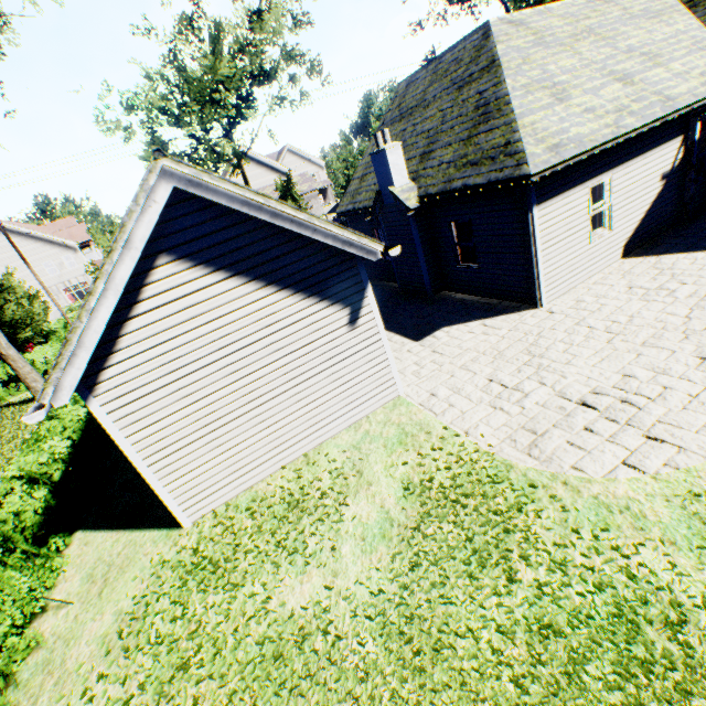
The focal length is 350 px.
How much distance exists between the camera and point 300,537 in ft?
18.7

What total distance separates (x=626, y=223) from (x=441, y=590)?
1145cm

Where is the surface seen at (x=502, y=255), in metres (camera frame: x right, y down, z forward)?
(4.26, -2.78, 10.05)

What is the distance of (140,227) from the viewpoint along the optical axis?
4766 mm

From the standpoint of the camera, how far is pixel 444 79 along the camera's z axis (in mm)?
13336

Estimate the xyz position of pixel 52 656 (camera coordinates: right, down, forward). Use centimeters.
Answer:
(-446, 451, 523)

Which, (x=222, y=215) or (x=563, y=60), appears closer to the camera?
(x=222, y=215)

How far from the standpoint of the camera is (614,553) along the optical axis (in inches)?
161

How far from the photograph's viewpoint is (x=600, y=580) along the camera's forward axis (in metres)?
3.87

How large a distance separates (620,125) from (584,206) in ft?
7.14

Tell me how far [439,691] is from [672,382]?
593cm

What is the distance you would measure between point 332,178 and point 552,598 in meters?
81.6

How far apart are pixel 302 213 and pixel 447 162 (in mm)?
7492

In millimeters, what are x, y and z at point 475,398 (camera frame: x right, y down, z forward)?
(2532, 942, 7266)

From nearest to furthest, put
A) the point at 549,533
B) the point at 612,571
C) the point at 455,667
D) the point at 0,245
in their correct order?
the point at 455,667, the point at 612,571, the point at 549,533, the point at 0,245

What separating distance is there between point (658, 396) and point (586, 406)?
1.05 metres

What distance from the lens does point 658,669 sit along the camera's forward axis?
10.5 feet

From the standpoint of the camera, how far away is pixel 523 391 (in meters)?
7.01

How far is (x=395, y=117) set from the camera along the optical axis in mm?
15812

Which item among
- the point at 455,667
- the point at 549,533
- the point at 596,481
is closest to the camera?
the point at 455,667

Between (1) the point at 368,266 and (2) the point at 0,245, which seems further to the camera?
(2) the point at 0,245

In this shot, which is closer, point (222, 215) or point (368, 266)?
point (222, 215)

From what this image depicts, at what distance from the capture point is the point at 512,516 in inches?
189
